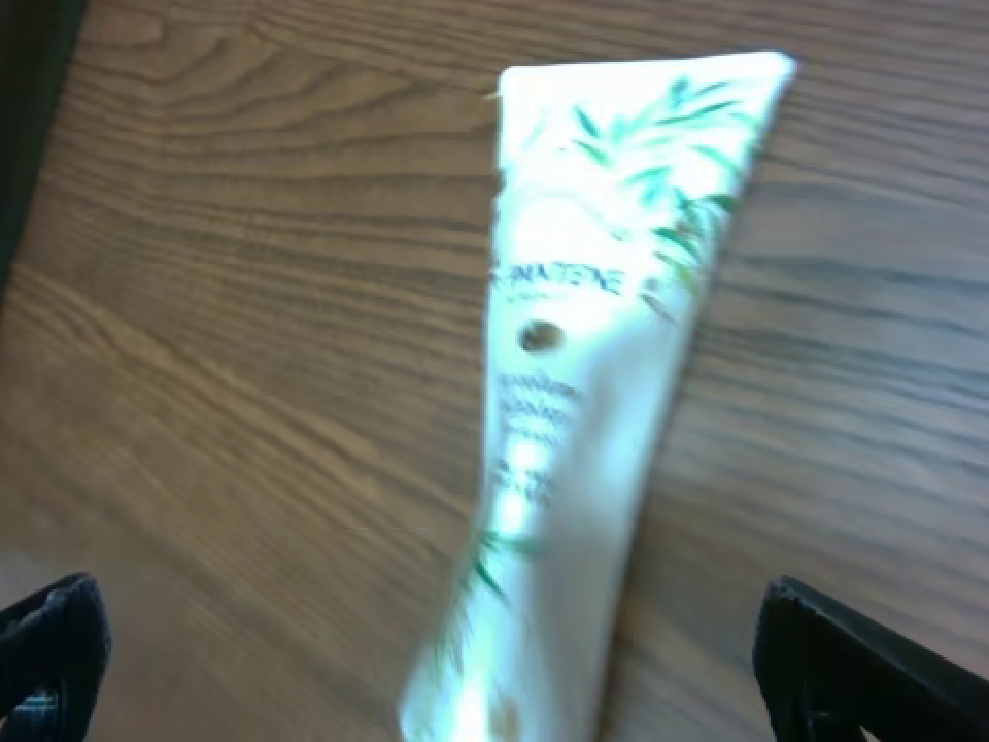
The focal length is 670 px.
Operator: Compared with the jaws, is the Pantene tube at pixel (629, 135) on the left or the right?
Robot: right
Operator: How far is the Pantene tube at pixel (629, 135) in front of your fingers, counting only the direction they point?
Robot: around 0.104 meters
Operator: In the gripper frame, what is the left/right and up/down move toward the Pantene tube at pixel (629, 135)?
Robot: right by 0.049 meters; up by 0.055 meters
